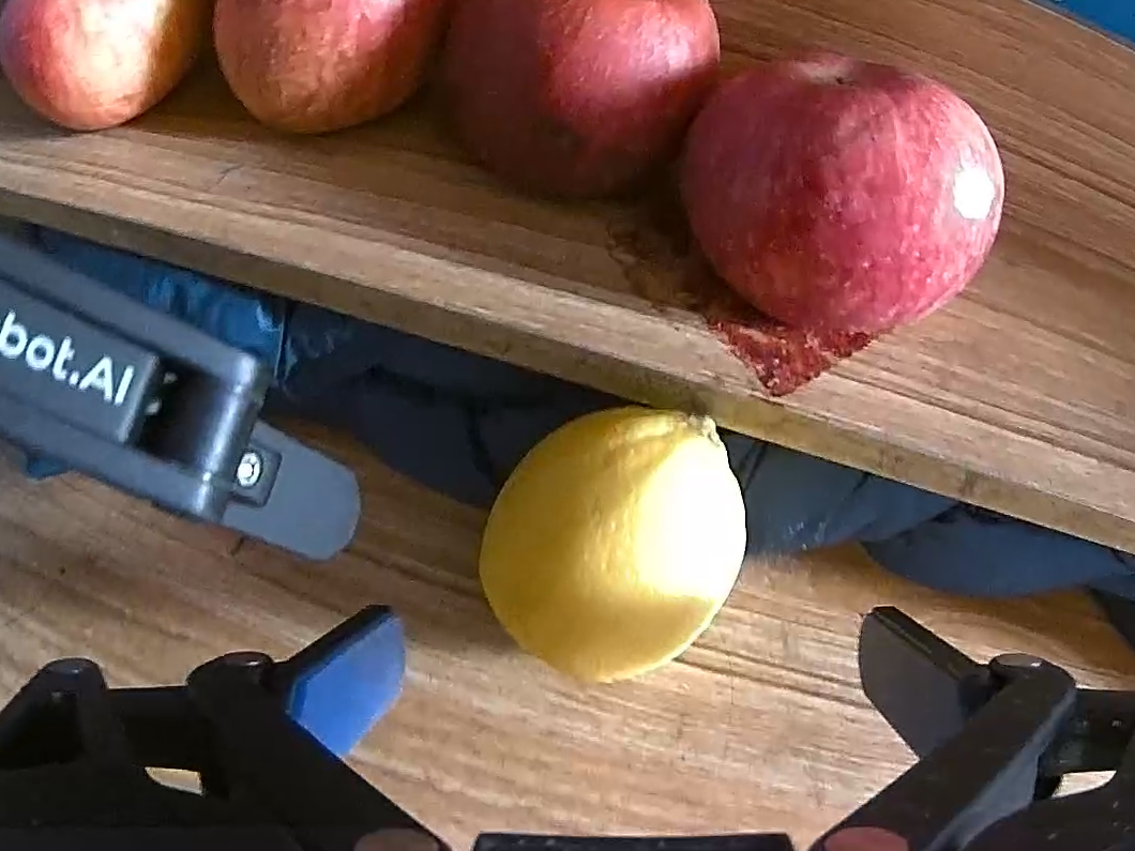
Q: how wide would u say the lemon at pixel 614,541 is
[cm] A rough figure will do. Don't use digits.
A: six centimetres
